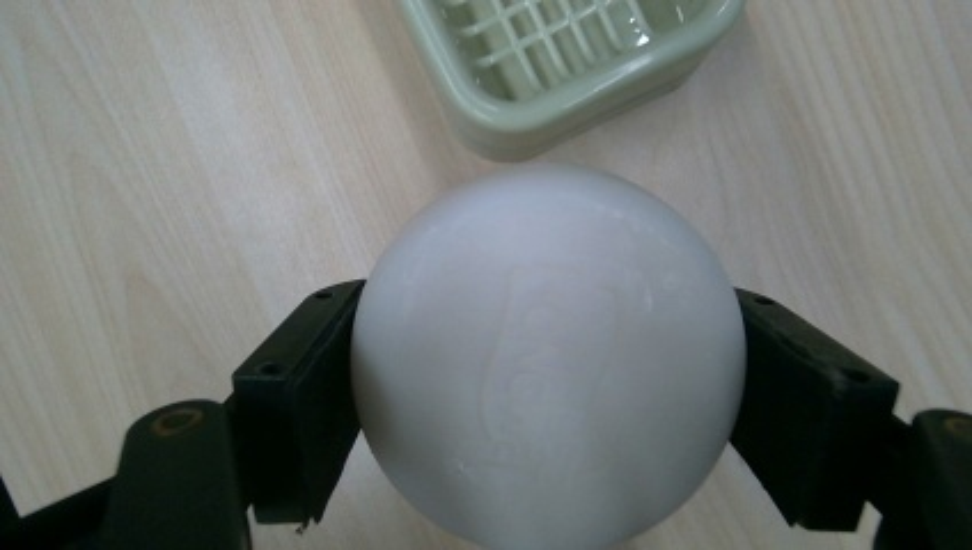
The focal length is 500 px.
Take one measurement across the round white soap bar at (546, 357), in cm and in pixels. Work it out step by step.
Actual size ≈ 6.0 cm
Endpoints: (354, 357), (743, 357)
Size in the image = 743 − 354 = 389 px
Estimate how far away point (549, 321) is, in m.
0.069
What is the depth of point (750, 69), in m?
0.157
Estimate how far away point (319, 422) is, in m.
0.071
